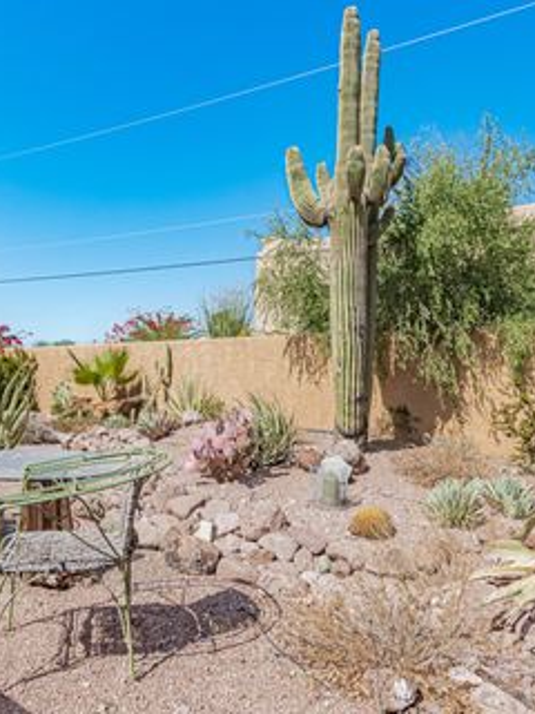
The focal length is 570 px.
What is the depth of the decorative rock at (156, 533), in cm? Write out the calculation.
Endpoints: (135, 523), (179, 523)
Physical span ≈ 30.3 cm
Span in pixels = 179 - 135 = 44 px
Distance from the camera = focal length · physical span / span in pixels = 570 · 30.3 / 44 = 392.5 cm
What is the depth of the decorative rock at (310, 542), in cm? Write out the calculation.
Endpoints: (288, 529), (325, 549)
Physical span ≈ 26.7 cm
Span in pixels = √((325 - 288)² + (549 - 529)²) = 42 px
Distance from the camera = focal length · physical span / span in pixels = 570 · 26.7 / 42 = 362.4 cm
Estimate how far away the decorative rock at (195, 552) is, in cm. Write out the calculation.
Endpoints: (163, 554), (221, 554)
Physical span ≈ 35.1 cm
Span in pixels = 221 - 163 = 58 px
Distance from the camera = focal length · physical span / span in pixels = 570 · 35.1 / 58 = 344.9 cm
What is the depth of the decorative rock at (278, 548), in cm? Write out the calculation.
Endpoints: (262, 536), (292, 560)
Physical span ≈ 23.6 cm
Span in pixels = √((292 - 262)² + (560 - 536)²) = 38 px
Distance from the camera = focal length · physical span / span in pixels = 570 · 23.6 / 38 = 354.0 cm
